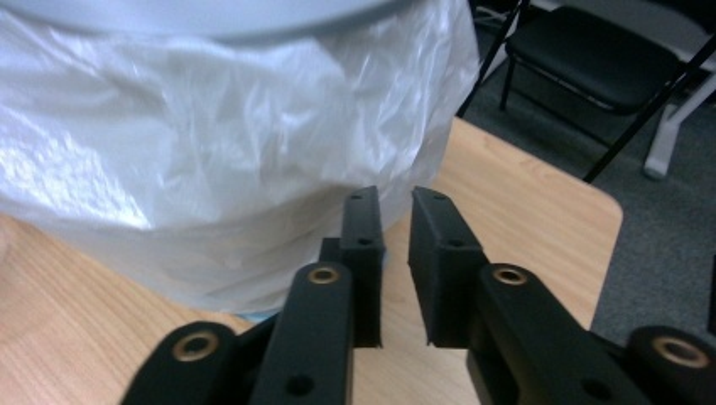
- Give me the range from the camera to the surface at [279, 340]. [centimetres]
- About 5.4 cm
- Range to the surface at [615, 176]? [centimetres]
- About 132.8 cm
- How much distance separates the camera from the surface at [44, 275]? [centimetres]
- About 29.3 cm
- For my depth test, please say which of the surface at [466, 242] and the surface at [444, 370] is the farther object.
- The surface at [444, 370]
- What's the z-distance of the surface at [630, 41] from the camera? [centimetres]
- About 101.3 cm
